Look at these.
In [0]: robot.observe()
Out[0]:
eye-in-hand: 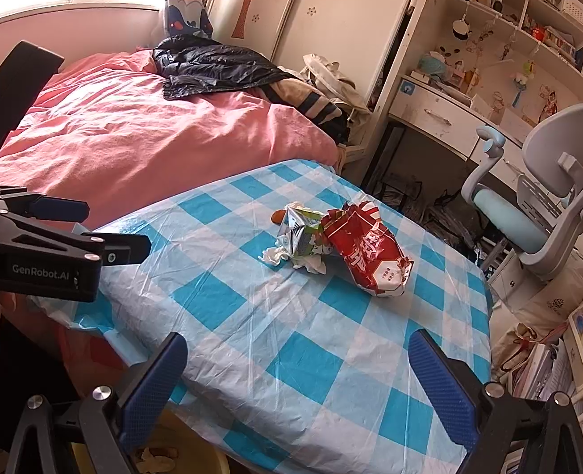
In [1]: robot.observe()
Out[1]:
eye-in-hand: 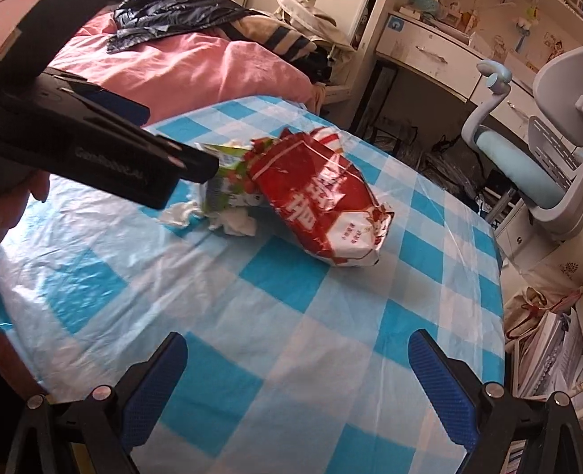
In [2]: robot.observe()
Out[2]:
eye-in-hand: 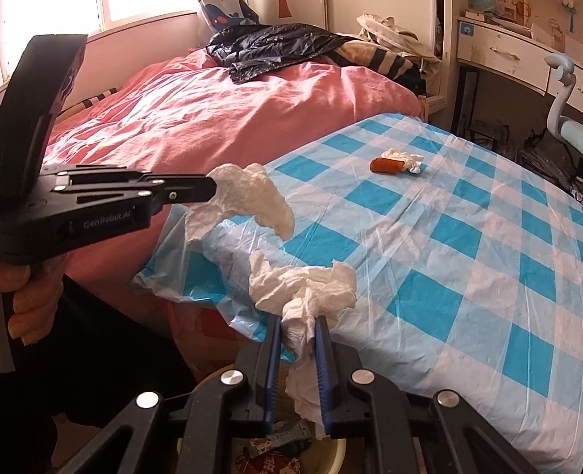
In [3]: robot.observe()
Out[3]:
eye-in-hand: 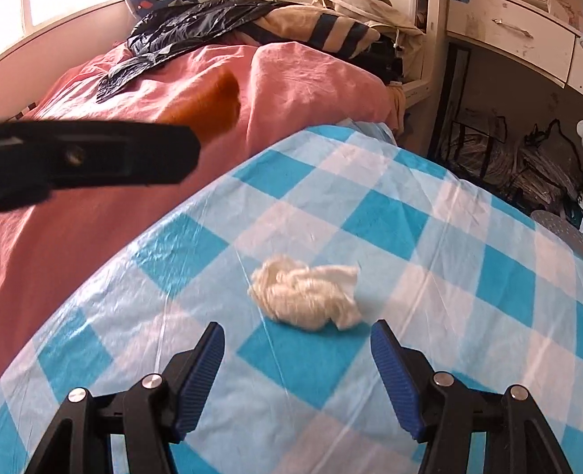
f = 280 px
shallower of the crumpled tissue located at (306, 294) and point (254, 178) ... the crumpled tissue located at (306, 294)
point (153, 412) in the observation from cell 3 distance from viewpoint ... 0.057 m
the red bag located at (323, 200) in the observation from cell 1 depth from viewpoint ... 0.207 m
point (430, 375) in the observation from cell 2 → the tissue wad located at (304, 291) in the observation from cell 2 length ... 0.115 m
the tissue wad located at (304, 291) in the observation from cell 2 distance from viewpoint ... 0.125 m
